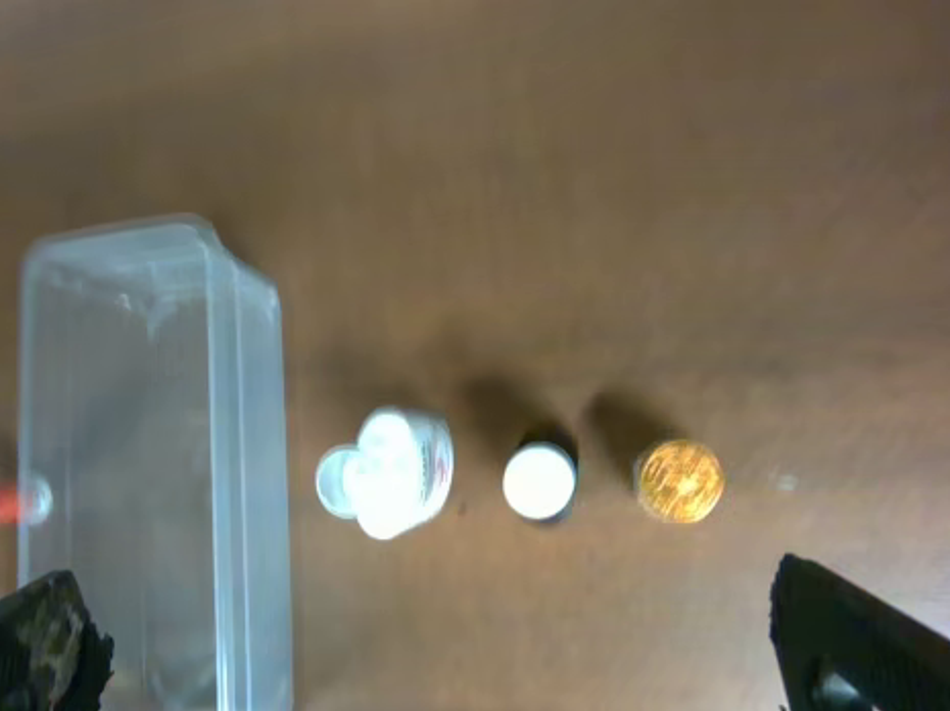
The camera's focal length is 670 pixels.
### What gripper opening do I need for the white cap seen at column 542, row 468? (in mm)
The real width of the white cap seen at column 542, row 468 is roughly 31 millimetres.

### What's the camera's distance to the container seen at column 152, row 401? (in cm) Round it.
Measured from the camera, the container seen at column 152, row 401 is 48 centimetres away.

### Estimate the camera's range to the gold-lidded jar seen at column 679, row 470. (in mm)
In camera coordinates, the gold-lidded jar seen at column 679, row 470 has a depth of 329 millimetres.

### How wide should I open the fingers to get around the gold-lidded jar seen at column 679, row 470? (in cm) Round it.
Side to side, the width of the gold-lidded jar seen at column 679, row 470 is about 4 centimetres.

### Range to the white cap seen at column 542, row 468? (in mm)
In camera coordinates, the white cap seen at column 542, row 468 has a depth of 288 millimetres.

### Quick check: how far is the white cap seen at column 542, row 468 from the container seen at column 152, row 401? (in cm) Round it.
Taking depth into account, the white cap seen at column 542, row 468 and the container seen at column 152, row 401 are 31 centimetres apart.

